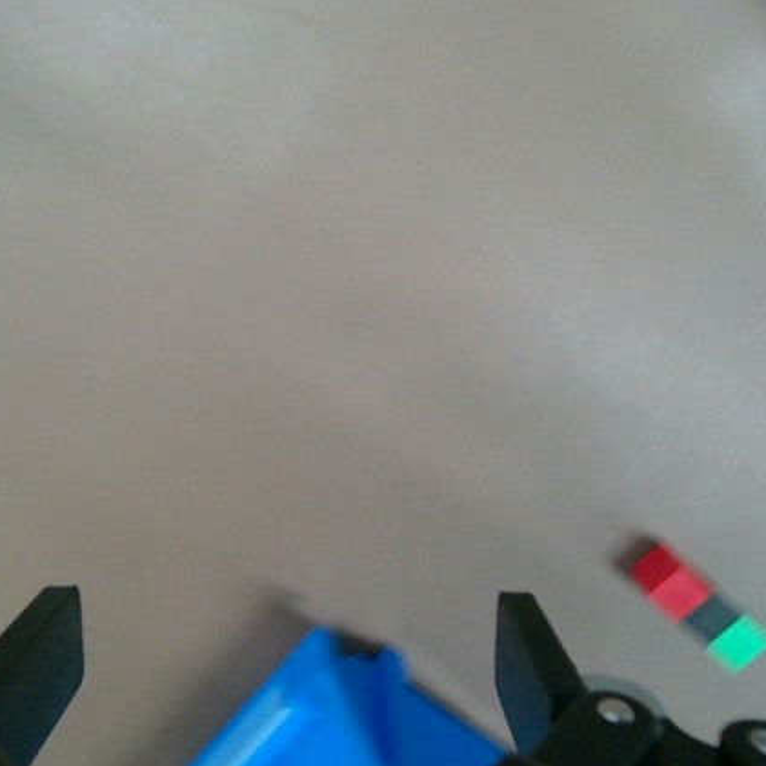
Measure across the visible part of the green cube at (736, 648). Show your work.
Real span ≈ 3.8 cm
Opposite edges: (722, 663), (759, 625)
Span in pixels = √((759 − 722)² + (663 − 625)²) = 53 px
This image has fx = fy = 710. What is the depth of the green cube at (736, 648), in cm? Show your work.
Distance = focal length × real span / span in pixels = 710 × 3.8 / 53 = 50.9 cm
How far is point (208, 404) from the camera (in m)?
0.497
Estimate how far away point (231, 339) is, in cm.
48.4
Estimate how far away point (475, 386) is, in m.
0.489
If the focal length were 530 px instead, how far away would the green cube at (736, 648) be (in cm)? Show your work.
Distance = focal length × real span / span in pixels = 530 × 3.8 / 53 = 38.0 cm
